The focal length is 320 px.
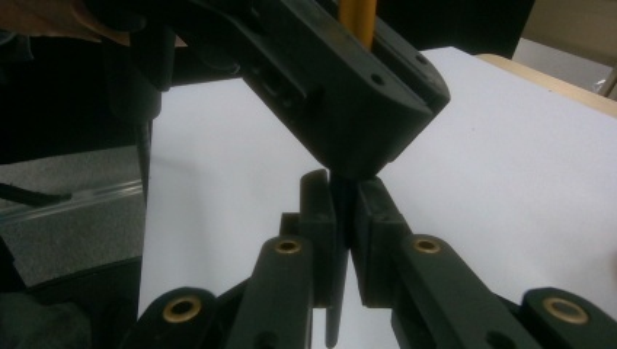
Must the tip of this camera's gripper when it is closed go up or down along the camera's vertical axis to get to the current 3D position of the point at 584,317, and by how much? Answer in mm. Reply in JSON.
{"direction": "down", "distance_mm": 18}

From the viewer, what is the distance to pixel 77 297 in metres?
0.332

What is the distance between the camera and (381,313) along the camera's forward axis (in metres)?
0.186

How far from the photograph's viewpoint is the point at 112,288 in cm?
34.2

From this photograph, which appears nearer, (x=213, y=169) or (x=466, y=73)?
(x=213, y=169)

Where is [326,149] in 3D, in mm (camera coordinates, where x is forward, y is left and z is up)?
(70, -4, 6)

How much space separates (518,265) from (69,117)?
3.719 feet

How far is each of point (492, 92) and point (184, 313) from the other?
1.497 feet

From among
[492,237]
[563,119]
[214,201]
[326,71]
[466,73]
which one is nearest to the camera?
[326,71]

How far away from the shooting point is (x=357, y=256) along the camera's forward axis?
0.285 ft

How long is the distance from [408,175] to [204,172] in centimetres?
18.6

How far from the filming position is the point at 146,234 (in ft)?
0.783

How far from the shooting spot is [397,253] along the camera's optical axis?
0.234 feet

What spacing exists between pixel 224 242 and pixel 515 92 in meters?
0.404

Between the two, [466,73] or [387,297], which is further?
[466,73]

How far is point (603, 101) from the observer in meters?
0.426

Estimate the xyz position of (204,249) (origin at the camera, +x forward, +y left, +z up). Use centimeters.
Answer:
(22.7, 7.4, -5.4)

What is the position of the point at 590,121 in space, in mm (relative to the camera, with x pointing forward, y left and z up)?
(348, -313, 59)

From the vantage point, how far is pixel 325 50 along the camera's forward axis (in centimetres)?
6.0

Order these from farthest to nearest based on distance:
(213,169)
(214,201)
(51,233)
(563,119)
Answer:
(51,233) > (563,119) > (213,169) > (214,201)

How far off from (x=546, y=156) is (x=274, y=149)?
26.3 cm

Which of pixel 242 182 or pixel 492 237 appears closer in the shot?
pixel 492 237

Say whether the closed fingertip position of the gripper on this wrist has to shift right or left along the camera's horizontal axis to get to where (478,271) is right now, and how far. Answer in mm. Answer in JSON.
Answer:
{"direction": "right", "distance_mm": 102}

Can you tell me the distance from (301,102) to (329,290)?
0.151 ft

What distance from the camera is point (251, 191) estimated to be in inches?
10.71

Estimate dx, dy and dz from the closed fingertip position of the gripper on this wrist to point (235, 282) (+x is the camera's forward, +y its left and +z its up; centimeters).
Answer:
(9.2, 5.6, -6.4)

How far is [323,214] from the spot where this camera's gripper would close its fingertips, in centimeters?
3.5
